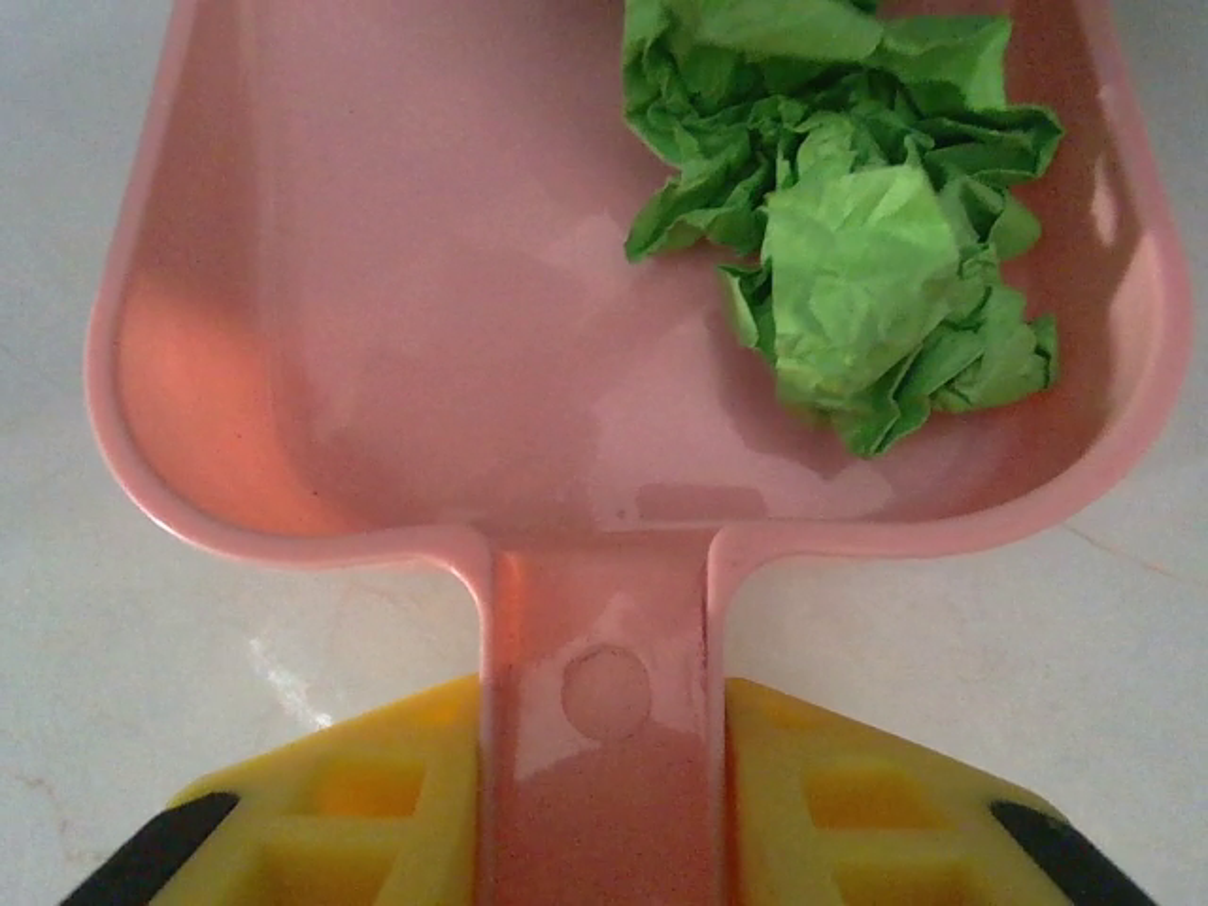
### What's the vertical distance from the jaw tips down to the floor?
16 mm

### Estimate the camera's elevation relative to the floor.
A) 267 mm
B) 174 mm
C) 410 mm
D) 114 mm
D) 114 mm

